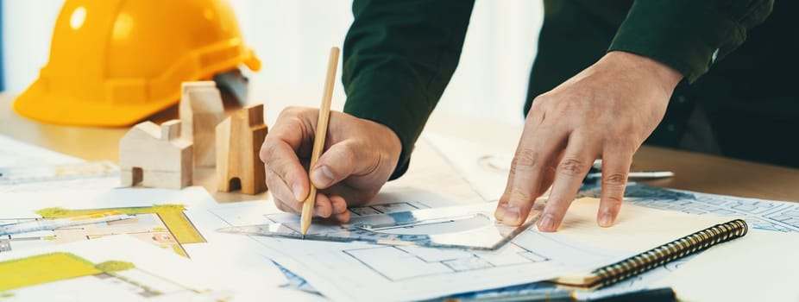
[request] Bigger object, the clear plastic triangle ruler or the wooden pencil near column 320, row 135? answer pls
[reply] the clear plastic triangle ruler
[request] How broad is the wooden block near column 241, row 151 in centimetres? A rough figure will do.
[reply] approximately 4 cm
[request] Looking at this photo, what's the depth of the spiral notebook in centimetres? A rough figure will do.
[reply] approximately 92 cm
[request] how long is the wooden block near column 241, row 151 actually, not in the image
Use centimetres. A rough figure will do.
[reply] approximately 8 cm
